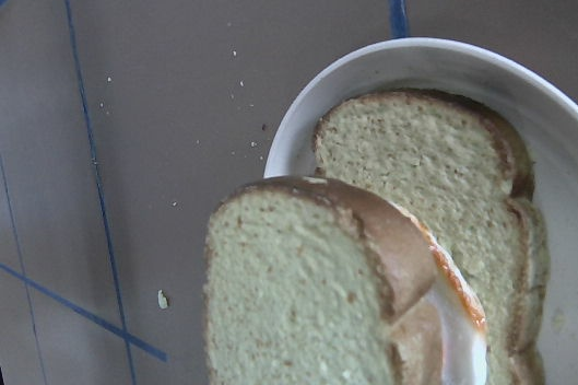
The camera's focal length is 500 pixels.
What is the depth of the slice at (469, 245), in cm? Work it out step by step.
Physical span: about 13.3 cm
Edge pixels: (384, 92), (544, 380)
Span in the image = sqrt((544 - 384)^2 + (380 - 92)^2) = 329 px
Depth = focal length * physical span / span in the image = 500 * 13.3 / 329 = 20.2 cm
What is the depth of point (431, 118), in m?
0.196
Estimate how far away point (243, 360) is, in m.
0.151
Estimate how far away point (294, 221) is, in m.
0.140
